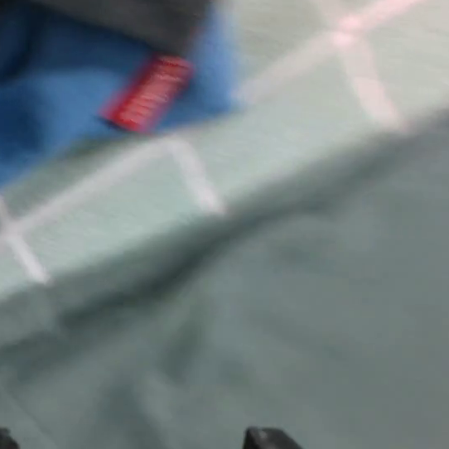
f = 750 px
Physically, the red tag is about 0.9 in in length.
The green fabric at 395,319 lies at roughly 7.3 in from the camera.
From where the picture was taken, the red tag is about 7.3 in away.
